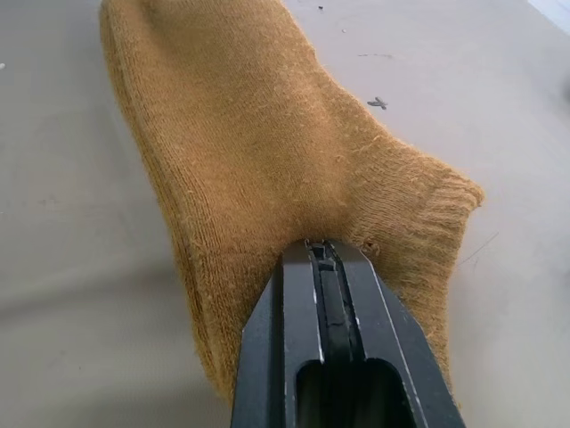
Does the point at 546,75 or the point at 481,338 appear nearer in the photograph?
the point at 481,338

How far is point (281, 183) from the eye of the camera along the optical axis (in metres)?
0.102

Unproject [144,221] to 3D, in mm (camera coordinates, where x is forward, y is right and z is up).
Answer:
(106, -41, -2)

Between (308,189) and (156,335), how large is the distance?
5.6 cm

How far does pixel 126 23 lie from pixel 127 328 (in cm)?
10.2

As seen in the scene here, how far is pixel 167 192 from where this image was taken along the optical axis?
0.094 m

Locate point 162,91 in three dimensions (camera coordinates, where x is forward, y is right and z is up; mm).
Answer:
(112, -37, 39)

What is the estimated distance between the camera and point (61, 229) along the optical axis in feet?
0.330

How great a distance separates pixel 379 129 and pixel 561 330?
88mm

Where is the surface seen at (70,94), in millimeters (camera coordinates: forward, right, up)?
(127, -76, 43)

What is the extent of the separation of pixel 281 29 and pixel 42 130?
0.089m

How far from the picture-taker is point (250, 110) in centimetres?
11.2

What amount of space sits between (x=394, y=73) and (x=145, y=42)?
0.113m

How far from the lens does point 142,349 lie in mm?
88

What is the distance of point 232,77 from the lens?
11.7cm

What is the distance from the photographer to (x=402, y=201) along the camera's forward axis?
0.099m

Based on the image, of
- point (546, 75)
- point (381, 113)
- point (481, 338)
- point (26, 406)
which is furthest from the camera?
point (546, 75)

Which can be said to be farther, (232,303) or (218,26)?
(218,26)

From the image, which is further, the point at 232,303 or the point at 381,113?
the point at 381,113

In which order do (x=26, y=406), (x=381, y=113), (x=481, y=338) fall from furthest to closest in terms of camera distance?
(x=381, y=113) > (x=481, y=338) > (x=26, y=406)

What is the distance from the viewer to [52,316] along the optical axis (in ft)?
0.292

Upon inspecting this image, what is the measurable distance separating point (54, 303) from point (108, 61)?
3.23 inches

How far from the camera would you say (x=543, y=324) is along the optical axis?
0.112 metres
